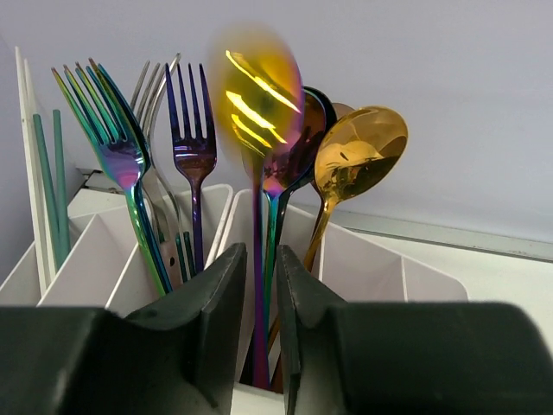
> Is the robot's tool lined up with the silver fork @ (155, 86), allowing 2.7 centimetres of error? Yes or no?
No
> Is the robot's tool lined up with the gold spoon @ (361, 151), allowing 2.2 centimetres of error? Yes or no?
No
> Is the robot's tool lined up with the iridescent teal fork @ (117, 147), allowing 3 centimetres of error? Yes or no?
No
> Is the robot's tool lined up with the dark spoon @ (315, 104), allowing 2 centimetres of error? Yes or no?
No
> Is the robot's tool lined up with the iridescent spoon @ (259, 104), allowing 2 centimetres of error? Yes or no?
No
> Could you work out how far sideways the hand has to go to line up with the purple fork @ (192, 138) (centimeters)?
3.8 centimetres left
> Would the iridescent teal fork @ (117, 147) remain out ahead of the end effector after it moves 2 centimetres forward? Yes or no?
Yes
